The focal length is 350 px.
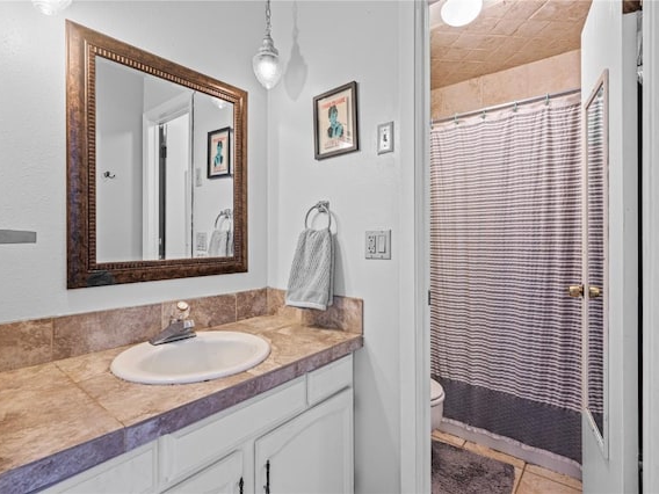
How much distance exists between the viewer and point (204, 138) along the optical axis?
1478 millimetres

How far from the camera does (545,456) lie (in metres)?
1.84

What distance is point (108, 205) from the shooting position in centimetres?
118

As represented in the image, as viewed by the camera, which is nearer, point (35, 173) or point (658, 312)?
point (658, 312)

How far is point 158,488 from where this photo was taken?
777mm

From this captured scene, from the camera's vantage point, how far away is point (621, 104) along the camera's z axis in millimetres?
993

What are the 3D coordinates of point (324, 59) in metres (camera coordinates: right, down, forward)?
(-0.02, -0.79, 1.50)

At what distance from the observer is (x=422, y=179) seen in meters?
1.25

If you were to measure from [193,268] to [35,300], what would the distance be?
50cm

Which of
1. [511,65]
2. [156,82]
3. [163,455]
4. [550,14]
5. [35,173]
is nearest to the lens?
[163,455]

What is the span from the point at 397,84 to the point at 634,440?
1305mm

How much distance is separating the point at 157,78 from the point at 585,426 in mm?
2134

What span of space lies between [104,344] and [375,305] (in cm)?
93

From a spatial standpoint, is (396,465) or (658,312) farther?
(396,465)

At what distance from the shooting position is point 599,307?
1.27 metres

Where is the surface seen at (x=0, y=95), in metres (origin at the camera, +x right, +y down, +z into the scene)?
(-0.89, -0.41, 0.96)

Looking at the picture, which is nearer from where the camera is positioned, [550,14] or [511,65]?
[550,14]

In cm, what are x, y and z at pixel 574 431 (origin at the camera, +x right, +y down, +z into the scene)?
(122, 92, 176)

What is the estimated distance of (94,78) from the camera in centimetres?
113

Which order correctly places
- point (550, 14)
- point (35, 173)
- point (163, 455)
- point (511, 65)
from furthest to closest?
1. point (511, 65)
2. point (550, 14)
3. point (35, 173)
4. point (163, 455)

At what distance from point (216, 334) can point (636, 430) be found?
4.32 ft

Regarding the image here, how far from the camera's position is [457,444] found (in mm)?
2054

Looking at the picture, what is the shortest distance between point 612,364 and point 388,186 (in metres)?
0.89
